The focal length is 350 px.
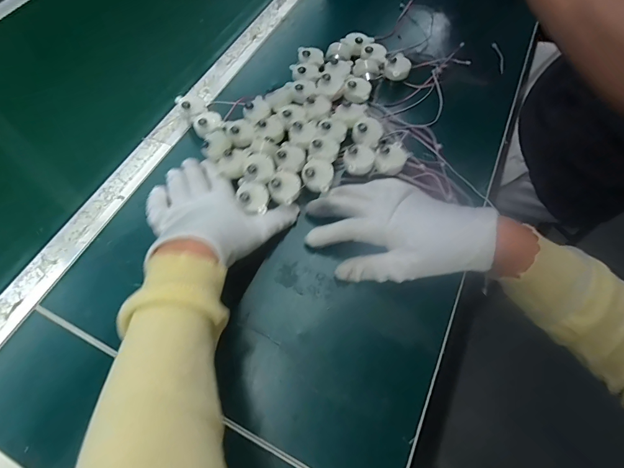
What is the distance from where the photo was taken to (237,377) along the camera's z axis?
29.0cm

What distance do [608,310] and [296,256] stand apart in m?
0.263

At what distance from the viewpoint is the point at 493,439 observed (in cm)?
75.7

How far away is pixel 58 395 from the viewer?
0.280 m

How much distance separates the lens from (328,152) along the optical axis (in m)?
0.371

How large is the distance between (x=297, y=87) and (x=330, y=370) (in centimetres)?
31.4

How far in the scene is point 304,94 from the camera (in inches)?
16.46

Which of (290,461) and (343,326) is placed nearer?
(290,461)

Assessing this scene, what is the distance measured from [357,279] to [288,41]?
392 millimetres

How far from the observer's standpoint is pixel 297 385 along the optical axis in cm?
29.6

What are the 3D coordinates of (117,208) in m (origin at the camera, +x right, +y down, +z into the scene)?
(-0.214, -0.028, 0.371)

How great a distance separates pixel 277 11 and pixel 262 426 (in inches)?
22.29

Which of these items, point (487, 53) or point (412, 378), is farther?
point (487, 53)

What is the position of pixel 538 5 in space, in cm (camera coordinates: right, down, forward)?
(23.1, -23.6, 38.1)

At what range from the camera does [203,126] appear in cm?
39.3

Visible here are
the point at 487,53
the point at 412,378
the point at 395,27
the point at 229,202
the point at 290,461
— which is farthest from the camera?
the point at 395,27

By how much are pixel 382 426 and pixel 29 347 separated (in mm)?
312

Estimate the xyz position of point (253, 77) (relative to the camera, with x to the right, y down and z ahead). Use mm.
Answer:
(-83, -215, 480)

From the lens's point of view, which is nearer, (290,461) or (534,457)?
(290,461)

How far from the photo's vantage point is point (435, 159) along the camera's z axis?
15.51 inches

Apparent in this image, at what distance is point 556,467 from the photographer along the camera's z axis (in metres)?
0.686

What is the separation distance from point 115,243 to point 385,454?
0.318 meters

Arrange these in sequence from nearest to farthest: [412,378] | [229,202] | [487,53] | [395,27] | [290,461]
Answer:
1. [290,461]
2. [412,378]
3. [229,202]
4. [487,53]
5. [395,27]
